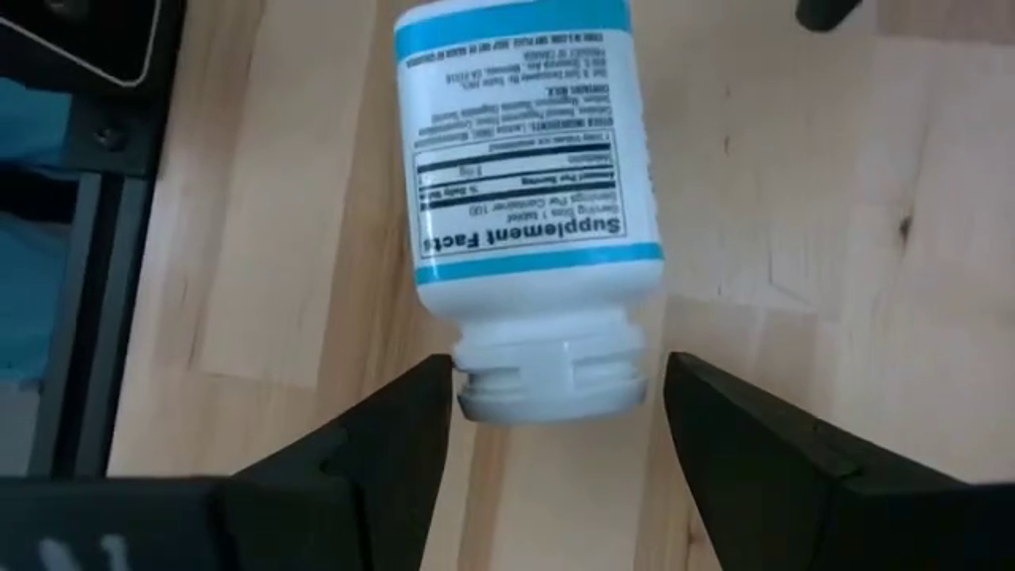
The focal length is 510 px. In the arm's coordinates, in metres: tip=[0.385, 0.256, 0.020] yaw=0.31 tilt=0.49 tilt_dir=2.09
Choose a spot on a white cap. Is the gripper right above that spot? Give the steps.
White cap: pixel (544, 379)
Spot straight below the gripper: (563, 377)
Offset right in the picture ≈ -0.003 m
Offset up in the picture ≈ 0.000 m
Picture right, in the arm's axes = (cos(yaw), sin(yaw)) = (cos(0.31), sin(0.31)) = (0.952, 0.305)
Picture up, in the arm's axes = (-sin(yaw), cos(yaw)) = (-0.305, 0.952)
Move = offset right × picture right + offset up × picture up = -0.003 × (0.952, 0.305) + 0.000 × (-0.305, 0.952) = (-0.003, -0.001) m
Goal = tip + move = (0.385, 0.256) + (-0.003, -0.001) = (0.382, 0.255) m
Distance to move = √((-0.003)² + (-0.001)²) = 0.003 m
Lined up (within 0.02 m)? 0.003 < 0.02, so yes
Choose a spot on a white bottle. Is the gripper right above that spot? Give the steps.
White bottle: pixel (536, 251)
Spot straight below the gripper: (563, 377)
Offset right in the picture ≈ -0.004 m
Offset up in the picture ≈ 0.022 m
Picture right, in the arm's axes = (cos(yaw), sin(yaw)) = (cos(0.31), sin(0.31)) = (0.952, 0.305)
Picture up, in the arm's axes = (-sin(yaw), cos(yaw)) = (-0.305, 0.952)
Move = offset right × picture right + offset up × picture up = -0.004 × (0.952, 0.305) + 0.022 × (-0.305, 0.952) = (-0.011, 0.020) m
Goal = tip + move = (0.385, 0.256) + (-0.011, 0.020) = (0.374, 0.276) m
Distance to move = √((-0.011)² + 0.020²) = 0.023 m
Lined up (within 0.02 m)? 0.023 ≥ 0.02, so no
